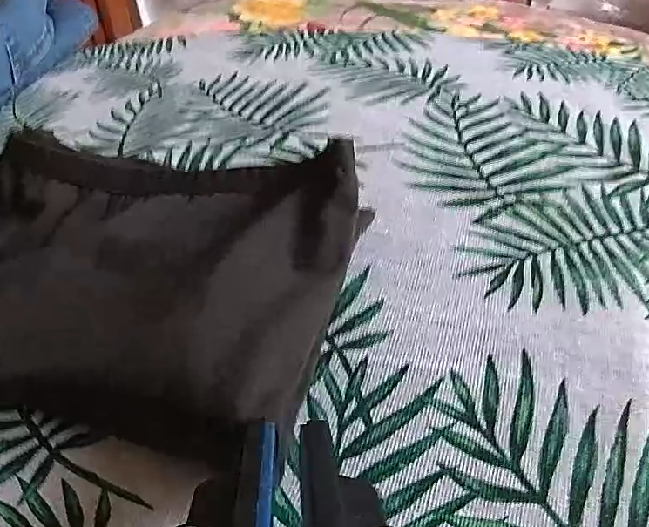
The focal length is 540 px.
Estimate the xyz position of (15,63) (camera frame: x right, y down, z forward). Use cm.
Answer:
(-25.7, -17.7, 39.1)

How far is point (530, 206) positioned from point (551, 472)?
0.13 m

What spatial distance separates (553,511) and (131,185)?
213mm

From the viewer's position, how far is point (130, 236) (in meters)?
0.21

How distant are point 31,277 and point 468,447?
17.8 centimetres

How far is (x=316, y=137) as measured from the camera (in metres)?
0.29

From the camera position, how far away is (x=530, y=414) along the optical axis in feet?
0.52

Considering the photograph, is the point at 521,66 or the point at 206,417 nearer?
the point at 206,417

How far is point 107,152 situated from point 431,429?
0.837 ft

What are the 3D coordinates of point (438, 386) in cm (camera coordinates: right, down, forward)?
(3.7, 3.8, 16.9)

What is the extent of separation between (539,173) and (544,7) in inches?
75.34

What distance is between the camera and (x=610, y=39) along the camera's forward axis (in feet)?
3.77

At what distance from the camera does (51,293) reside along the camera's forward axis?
194 mm

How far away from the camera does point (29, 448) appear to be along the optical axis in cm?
16.4

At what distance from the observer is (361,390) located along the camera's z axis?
0.17 metres

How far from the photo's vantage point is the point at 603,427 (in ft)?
0.49

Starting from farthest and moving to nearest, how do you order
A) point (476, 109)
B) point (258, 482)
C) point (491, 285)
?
1. point (476, 109)
2. point (491, 285)
3. point (258, 482)

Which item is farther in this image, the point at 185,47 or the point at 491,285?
the point at 185,47

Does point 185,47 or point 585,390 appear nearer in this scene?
point 585,390

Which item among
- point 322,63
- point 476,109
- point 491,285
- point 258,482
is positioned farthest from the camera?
point 322,63

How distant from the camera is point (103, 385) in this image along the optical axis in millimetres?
162

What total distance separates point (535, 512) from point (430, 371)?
57 mm

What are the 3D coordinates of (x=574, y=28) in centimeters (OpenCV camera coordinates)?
(64.0, -60.4, 120.0)
